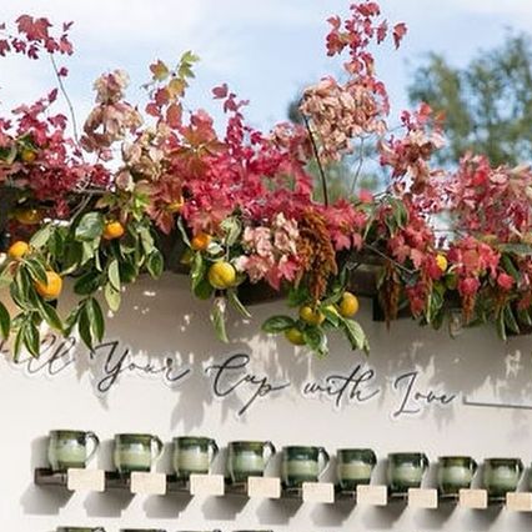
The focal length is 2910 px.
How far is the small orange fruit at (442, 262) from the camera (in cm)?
656.2
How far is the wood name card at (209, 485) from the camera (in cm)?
645.4
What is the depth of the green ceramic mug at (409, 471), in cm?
687.5
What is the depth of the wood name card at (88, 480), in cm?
625.0
